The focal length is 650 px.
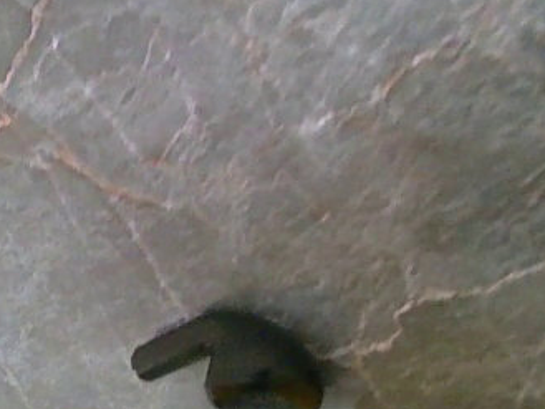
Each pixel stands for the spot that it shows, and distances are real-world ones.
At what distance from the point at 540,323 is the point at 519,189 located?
0.016m

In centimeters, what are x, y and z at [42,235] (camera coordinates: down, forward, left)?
(0.6, 11.1, 4.0)

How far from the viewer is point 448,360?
3.29 inches

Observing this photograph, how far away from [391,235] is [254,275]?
0.022 meters

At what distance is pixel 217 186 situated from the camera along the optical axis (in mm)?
91

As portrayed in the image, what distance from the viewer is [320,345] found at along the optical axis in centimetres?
9.1

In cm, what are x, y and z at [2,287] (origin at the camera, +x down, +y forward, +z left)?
(1.6, 12.1, 5.2)

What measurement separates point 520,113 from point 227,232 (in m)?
0.042

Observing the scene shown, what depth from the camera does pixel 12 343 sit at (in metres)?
0.125

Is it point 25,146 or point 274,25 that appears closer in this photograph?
point 274,25

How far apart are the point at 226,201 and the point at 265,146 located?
1.1cm

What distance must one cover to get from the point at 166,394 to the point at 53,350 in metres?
0.026

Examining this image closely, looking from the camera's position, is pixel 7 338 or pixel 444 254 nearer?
pixel 444 254

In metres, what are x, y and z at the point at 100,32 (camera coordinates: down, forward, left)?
(-0.025, 0.092, 0.025)

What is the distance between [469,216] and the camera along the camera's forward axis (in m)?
0.077

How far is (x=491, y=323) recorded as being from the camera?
3.13 inches

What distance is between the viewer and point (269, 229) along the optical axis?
9.0 centimetres

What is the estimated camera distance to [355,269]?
0.085m

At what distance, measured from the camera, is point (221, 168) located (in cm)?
9.0
